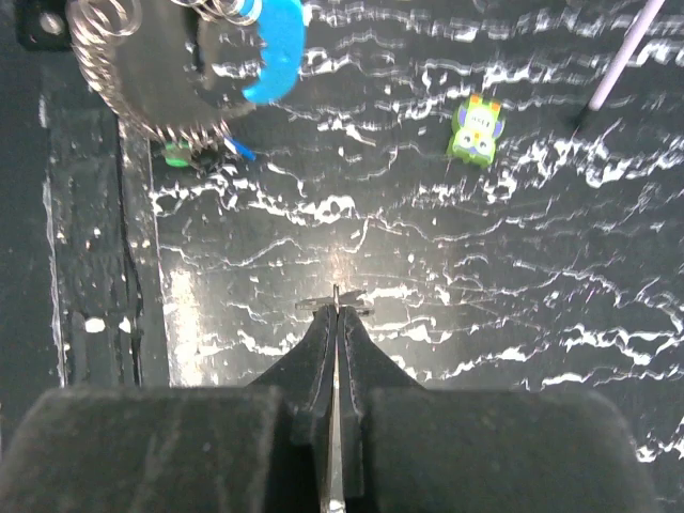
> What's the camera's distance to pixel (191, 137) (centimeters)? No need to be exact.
32 centimeters
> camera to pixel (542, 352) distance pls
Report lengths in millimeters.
465 millimeters
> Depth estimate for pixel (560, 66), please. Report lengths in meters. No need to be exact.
0.50 meters
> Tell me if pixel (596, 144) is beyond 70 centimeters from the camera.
no
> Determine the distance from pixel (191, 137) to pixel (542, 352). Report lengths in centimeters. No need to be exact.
42 centimeters
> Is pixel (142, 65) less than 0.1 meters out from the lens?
no
